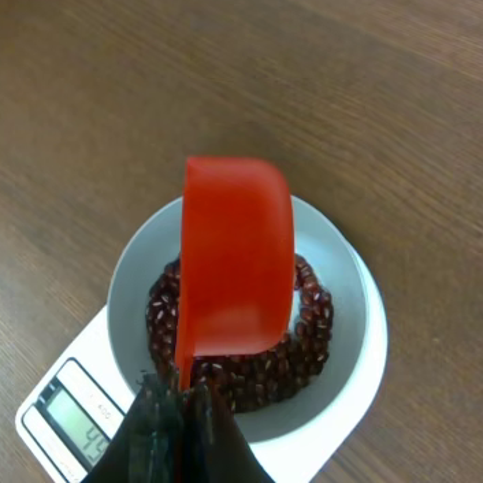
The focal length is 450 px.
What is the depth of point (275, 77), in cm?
33.7
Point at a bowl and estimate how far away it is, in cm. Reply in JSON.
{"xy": [322, 245], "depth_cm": 21.4}
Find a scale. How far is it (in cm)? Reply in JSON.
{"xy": [73, 409], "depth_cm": 27.3}
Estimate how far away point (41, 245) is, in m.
0.336
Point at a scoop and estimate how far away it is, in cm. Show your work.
Location: (237, 214)
Edges: (180, 272), (292, 277)
Span in pixels = √((292 − 180)² + (277 − 272)²) = 112 px
Real span ≈ 2.7 cm
Distance from the camera = focal length × real span ÷ span in pixels = 450 × 2.7 ÷ 112 = 10.8 cm
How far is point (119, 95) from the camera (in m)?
0.366
